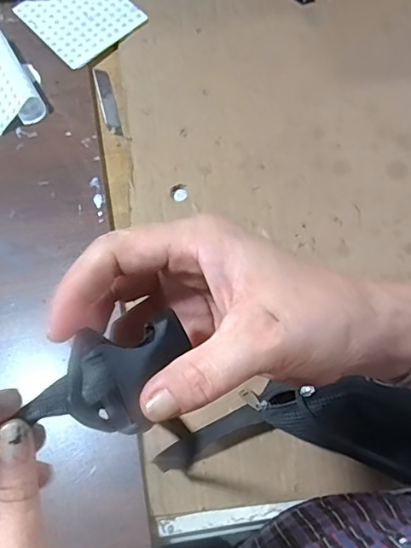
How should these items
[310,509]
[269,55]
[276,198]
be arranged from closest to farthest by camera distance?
[310,509] < [276,198] < [269,55]

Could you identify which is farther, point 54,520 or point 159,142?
point 159,142

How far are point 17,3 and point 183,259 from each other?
62.1 centimetres

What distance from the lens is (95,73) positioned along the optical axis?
645 millimetres

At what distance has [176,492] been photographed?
463 millimetres

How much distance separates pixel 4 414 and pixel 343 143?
1.744ft

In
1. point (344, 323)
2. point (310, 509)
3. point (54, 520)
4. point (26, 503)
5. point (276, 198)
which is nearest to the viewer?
point (26, 503)

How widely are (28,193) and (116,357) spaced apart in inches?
17.12

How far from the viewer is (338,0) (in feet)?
2.237

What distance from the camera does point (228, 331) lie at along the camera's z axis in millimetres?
184

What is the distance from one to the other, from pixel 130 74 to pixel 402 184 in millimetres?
359

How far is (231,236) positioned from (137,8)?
579 mm

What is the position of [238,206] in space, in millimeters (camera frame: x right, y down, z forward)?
(38, -77, 573)

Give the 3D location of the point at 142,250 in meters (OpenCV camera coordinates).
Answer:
(-0.025, -0.009, 0.198)

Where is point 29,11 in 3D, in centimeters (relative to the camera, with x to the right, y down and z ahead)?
(-22.6, -33.5, 66.2)

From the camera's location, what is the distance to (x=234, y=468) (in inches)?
18.78

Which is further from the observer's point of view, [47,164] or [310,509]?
[47,164]

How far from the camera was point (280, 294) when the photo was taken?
187 mm

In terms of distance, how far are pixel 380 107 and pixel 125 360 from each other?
1.772ft

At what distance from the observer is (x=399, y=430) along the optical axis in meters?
0.413

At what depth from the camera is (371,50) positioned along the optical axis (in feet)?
2.126

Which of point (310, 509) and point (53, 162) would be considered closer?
point (310, 509)

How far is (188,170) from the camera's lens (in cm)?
59.0
